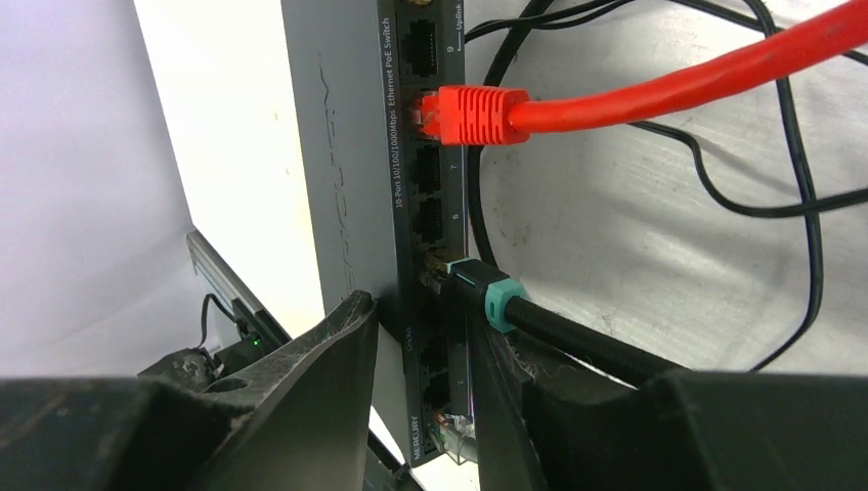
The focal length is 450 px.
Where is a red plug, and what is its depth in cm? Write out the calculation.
Location: (462, 117)
Edge pixels: (472, 86), (472, 144)
Size in the image = 144 - 86 = 58 px
Actual size ≈ 1.2 cm
Depth = focal length × actual size / size in the image = 450 × 1.2 / 58 = 9.3 cm
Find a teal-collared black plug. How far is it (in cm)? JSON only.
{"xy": [483, 288], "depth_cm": 10.3}
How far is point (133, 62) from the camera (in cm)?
60.0
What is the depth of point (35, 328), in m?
0.671
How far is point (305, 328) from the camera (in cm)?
49.4
